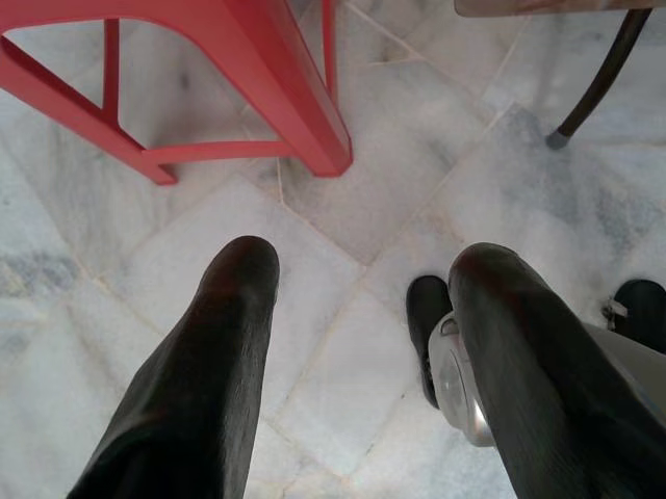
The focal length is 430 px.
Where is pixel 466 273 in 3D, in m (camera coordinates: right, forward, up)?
(0.030, 0.096, -0.005)

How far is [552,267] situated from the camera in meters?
0.630

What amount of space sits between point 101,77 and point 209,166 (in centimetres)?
26.1

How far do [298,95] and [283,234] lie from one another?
29.8 cm

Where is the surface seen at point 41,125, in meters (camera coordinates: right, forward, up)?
(-0.520, 0.749, 0.225)

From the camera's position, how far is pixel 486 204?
644 millimetres

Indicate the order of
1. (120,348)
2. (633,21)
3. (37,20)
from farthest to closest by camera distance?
1. (120,348)
2. (633,21)
3. (37,20)

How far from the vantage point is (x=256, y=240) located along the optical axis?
0.342 feet

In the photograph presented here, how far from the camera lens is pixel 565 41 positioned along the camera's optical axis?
637mm

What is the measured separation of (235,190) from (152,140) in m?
0.173

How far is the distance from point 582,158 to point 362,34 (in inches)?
15.41

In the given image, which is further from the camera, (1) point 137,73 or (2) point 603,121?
(1) point 137,73

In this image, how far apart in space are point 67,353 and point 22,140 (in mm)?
389

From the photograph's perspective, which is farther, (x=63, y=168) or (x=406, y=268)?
(x=63, y=168)

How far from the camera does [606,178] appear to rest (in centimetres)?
62.4

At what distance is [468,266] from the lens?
0.313ft

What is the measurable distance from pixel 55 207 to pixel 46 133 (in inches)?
5.28

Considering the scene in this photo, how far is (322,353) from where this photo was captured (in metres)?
0.663

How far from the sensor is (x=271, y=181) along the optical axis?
68.6 centimetres

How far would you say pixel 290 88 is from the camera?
39.9 cm

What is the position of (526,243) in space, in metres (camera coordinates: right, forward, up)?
(0.291, 0.635, 0.011)

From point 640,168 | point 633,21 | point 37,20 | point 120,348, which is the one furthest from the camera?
point 120,348
